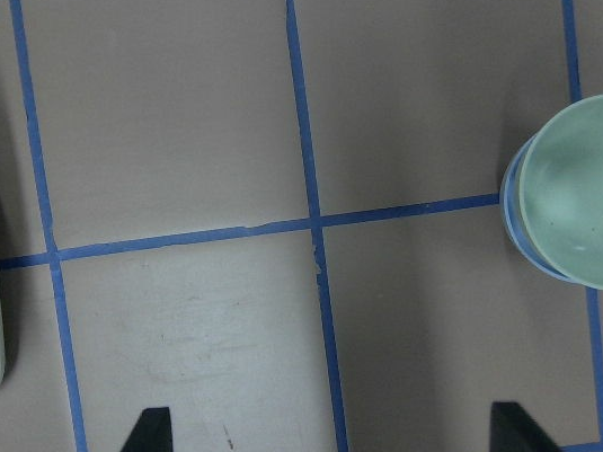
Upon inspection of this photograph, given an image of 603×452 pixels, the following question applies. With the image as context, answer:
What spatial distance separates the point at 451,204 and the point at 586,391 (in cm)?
21.2

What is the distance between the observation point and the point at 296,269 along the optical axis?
1.542ft

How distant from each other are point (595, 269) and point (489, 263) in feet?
0.271

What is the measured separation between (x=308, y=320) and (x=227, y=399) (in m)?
0.105

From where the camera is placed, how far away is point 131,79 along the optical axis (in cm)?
45.8

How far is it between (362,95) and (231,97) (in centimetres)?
11.5

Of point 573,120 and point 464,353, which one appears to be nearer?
point 573,120

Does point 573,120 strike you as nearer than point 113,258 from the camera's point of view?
Yes

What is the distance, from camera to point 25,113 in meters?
0.458

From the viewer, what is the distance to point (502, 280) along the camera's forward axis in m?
0.474

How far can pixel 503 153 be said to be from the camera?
0.467 meters

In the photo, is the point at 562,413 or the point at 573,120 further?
the point at 562,413

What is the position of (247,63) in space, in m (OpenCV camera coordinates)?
(-0.048, -0.143, 0.458)

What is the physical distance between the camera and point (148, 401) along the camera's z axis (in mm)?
476

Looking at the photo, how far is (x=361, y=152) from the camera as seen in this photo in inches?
18.26

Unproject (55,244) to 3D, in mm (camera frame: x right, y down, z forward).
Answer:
(-222, 16, 466)

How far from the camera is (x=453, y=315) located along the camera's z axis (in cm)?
47.4

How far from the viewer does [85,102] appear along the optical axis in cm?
45.8

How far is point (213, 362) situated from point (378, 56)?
31.1 centimetres

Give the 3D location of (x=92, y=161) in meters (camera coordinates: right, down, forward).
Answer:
(-0.186, -0.057, 0.462)

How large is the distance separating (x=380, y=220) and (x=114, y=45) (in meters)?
0.282
